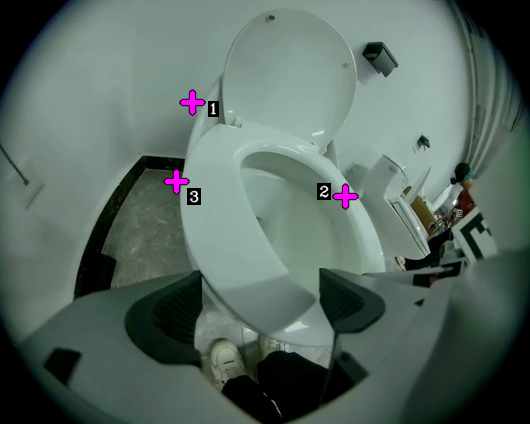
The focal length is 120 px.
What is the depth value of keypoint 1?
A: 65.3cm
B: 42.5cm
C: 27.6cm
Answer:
B: 42.5cm
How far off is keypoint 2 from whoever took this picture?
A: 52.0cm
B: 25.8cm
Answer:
B: 25.8cm
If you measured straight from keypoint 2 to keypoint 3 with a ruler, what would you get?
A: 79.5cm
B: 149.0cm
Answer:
A: 79.5cm
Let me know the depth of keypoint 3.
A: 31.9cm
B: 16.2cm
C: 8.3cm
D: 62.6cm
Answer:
D: 62.6cm
